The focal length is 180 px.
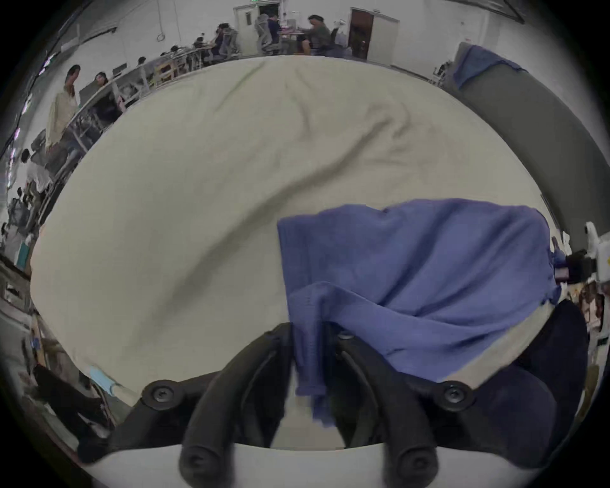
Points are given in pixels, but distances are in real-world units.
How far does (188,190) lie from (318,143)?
15.8 centimetres

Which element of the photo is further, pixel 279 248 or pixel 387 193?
pixel 387 193

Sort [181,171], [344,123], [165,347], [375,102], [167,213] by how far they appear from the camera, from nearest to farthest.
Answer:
[165,347], [167,213], [181,171], [344,123], [375,102]

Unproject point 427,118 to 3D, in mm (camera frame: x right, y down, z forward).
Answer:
(285, -294, 292)

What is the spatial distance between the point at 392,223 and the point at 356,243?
0.142 feet

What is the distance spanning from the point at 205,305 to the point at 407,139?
0.333 m

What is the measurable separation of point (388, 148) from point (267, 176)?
0.537 feet

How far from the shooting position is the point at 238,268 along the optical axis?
0.128 metres

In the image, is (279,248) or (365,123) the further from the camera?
(365,123)

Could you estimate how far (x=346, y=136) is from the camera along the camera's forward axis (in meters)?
0.208

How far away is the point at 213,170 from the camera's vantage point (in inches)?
6.84

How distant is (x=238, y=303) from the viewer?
0.117 metres

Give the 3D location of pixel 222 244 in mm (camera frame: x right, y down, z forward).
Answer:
(-66, 0, 136)

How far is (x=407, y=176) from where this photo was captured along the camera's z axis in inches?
7.14

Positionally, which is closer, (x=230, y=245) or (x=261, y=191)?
(x=230, y=245)

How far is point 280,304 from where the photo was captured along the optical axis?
121 millimetres

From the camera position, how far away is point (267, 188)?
0.530 feet

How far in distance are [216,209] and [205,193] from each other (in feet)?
0.097

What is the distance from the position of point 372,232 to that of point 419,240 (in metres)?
0.050

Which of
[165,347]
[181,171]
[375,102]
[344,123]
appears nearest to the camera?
[165,347]

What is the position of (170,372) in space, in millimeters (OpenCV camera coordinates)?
(-104, 99, 90)

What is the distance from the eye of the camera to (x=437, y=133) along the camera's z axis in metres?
0.259

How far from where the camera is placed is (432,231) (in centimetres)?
15.6
